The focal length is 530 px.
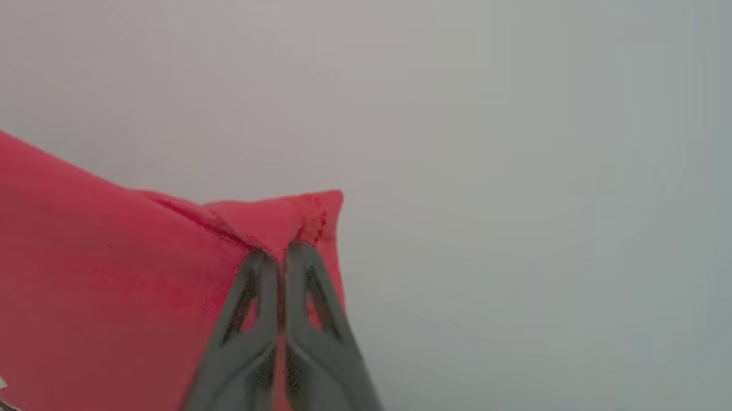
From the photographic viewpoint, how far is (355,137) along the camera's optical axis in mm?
313

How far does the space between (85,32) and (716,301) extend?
412 millimetres

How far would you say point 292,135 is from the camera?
1.033 ft

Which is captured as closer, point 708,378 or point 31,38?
point 31,38

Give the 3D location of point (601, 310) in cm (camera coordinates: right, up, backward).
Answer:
(15.0, -6.7, -38.3)

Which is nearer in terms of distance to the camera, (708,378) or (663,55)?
(663,55)

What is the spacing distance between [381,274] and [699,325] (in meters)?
0.201

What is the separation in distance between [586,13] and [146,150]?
25.8 centimetres

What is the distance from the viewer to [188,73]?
0.961ft

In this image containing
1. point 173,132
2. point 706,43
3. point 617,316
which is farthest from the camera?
point 617,316

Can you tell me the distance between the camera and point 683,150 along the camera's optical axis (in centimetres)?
30.3

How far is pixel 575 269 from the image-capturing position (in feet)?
1.190

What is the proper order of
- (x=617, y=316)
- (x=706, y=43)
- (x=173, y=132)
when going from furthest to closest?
(x=617, y=316) → (x=173, y=132) → (x=706, y=43)

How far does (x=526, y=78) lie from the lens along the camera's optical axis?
11.16 inches

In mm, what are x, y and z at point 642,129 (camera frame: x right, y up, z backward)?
(139, 39, -297)

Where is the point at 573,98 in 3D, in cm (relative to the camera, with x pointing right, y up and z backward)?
(10.3, 5.4, -28.9)

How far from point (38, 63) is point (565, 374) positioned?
0.421 meters

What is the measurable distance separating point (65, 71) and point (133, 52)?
0.051 metres

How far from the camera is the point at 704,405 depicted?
1.434 ft

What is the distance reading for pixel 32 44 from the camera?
0.940 ft

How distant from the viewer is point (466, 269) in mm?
372

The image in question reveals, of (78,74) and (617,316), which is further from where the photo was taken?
(617,316)

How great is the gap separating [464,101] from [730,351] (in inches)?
10.13
